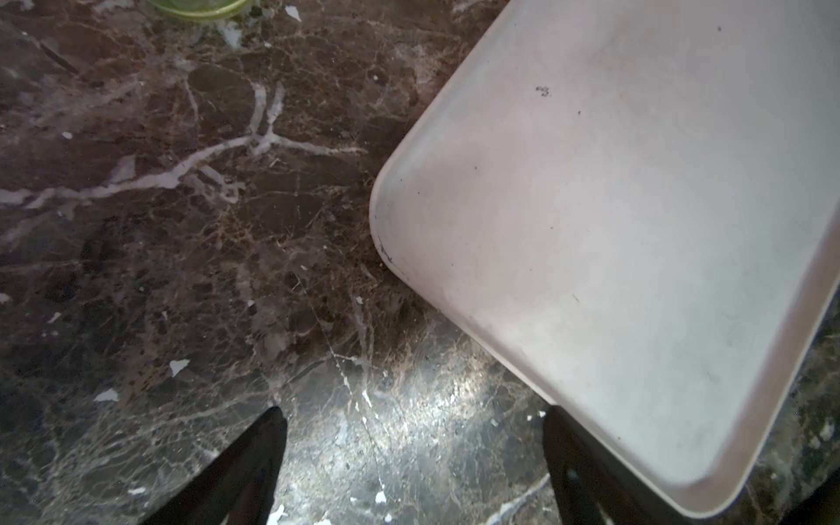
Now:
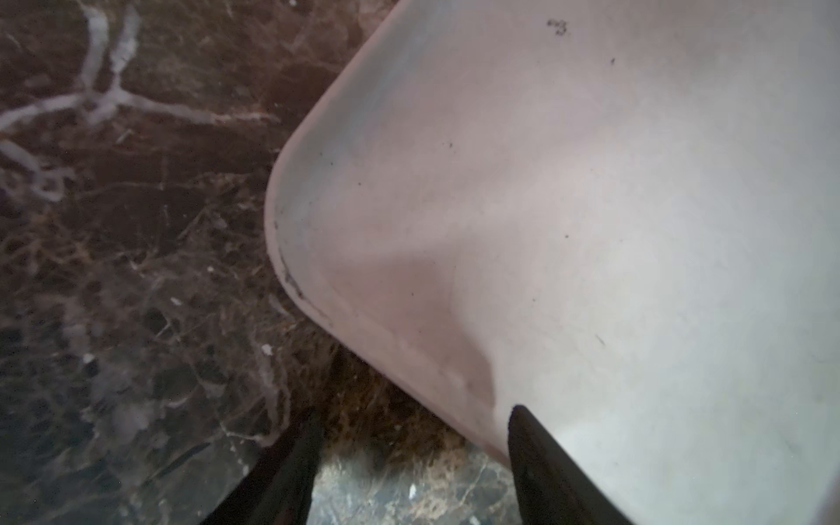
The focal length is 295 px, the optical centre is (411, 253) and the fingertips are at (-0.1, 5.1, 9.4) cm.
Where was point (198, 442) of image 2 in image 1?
[316, 360]
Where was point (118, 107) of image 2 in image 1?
[271, 144]
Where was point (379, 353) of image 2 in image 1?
[436, 300]
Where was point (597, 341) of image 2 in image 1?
[573, 299]
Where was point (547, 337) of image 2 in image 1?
[541, 295]
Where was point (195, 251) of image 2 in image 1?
[315, 235]
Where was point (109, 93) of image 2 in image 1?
[266, 136]
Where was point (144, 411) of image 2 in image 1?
[283, 338]
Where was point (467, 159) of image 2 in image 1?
[487, 177]
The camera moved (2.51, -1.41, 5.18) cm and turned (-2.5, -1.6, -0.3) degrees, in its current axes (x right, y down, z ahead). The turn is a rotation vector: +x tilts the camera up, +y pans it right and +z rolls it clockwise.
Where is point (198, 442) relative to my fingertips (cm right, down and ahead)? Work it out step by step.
Match in image 1: (316, 360)
Lens distortion: small
Without the rotation = (316, 360) rotated by (2.5, 1.6, 0.3) degrees = (326, 344)
Shift in x = 326 − 198 = 128 px
Pixels from centre = 326 − 411 = -85 px
Depth = (focal length × move right − pixels from centre × move ahead) ÷ shift = (295 × 2.51 − (-85) × 5.18) ÷ 128 = (740.45 − (-440.3)) ÷ 128 = 1180.75 ÷ 128 = 9.2 cm
Right of the camera ≈ -6.7 cm
Down from the camera ≈ 5.5 cm
Offset = (right, down, depth) − fingertips = (-6.7, 5.5, 9.2) − (-0.1, 5.1, 9.4) = (-6.6, 0.4, -0.2) cm
If I closed now, would that point be between the fingertips? no
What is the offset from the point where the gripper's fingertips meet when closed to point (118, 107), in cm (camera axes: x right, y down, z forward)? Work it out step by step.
Match in image 1: (271, 144)
Lens distortion: small
Without the rotation = (271, 144) rotated by (2.5, 1.6, 0.3) degrees = (279, 130)
Shift in x = 279 − 118 = 161 px
Pixels from centre = 279 − 411 = -132 px
Depth = (focal length × move right − pixels from centre × move ahead) ÷ shift = (295 × 2.51 − (-132) × 5.18) ÷ 161 = (740.45 − (-683.76)) ÷ 161 = 1424.21 ÷ 161 = 8.8 cm
Right of the camera ≈ -8.8 cm
Down from the camera ≈ -4.1 cm
Offset = (right, down, depth) − fingertips = (-8.8, -4.1, 8.8) − (-0.1, 5.1, 9.4) = (-8.7, -9.2, -0.6) cm
If I closed now, would that point be between the fingertips? no
